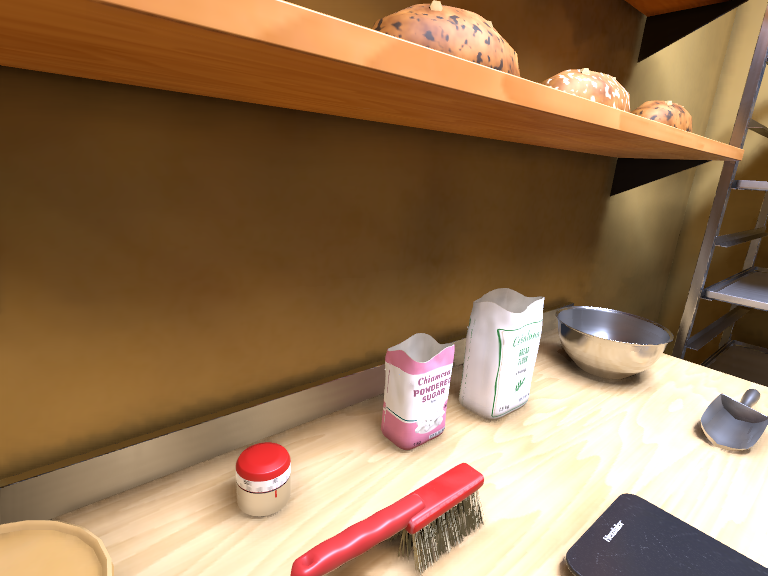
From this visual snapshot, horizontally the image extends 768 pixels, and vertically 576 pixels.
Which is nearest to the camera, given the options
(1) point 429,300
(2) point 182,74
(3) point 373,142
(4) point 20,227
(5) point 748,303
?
(2) point 182,74

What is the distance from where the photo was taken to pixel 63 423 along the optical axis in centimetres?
47.0

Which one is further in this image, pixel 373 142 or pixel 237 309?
pixel 373 142

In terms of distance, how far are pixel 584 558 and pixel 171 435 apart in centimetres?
48.9

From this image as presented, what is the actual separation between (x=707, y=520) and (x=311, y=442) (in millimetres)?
516

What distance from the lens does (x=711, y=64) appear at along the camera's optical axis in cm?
147.3

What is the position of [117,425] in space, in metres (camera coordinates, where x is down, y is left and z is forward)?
(0.164, 0.318, 0.507)

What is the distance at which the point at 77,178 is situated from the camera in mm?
423

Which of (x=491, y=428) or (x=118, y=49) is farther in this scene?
(x=491, y=428)

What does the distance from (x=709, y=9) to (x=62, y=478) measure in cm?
147.6

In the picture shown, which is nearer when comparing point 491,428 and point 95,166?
point 95,166

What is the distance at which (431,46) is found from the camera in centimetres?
42.3

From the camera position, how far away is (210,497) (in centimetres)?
50.8

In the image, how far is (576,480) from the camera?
1.892 ft

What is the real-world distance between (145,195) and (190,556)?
381 mm

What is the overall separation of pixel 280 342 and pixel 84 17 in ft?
1.53

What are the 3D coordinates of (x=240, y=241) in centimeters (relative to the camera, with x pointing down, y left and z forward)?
(-6.0, 18.5, 54.8)

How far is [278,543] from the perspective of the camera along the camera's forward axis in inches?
17.83

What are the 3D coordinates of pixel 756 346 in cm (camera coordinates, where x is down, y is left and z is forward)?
(20.8, -132.2, 150.7)

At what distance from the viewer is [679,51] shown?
50.18 inches

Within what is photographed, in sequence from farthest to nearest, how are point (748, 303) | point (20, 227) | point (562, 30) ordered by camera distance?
1. point (748, 303)
2. point (562, 30)
3. point (20, 227)

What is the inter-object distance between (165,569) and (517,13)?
971mm

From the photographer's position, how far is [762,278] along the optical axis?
1365 mm
